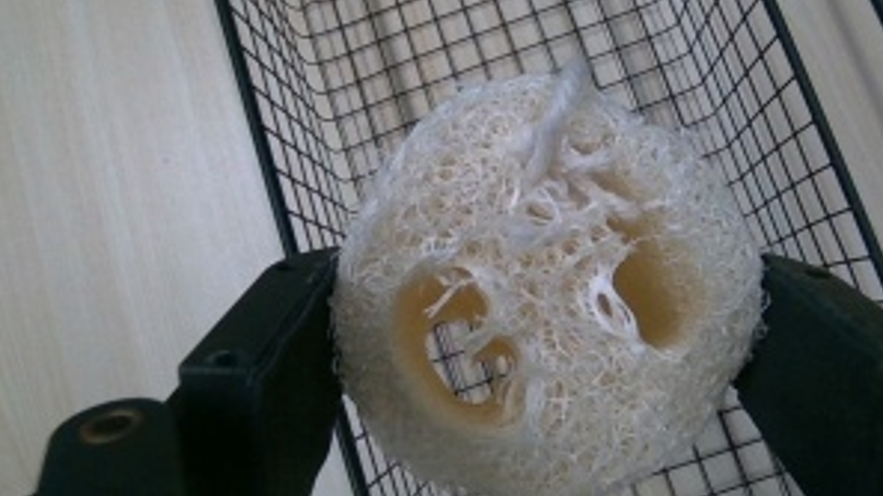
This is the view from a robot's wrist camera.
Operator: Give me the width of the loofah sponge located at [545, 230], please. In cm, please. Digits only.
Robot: 5.2
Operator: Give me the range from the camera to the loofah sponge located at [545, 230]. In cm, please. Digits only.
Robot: 7.7
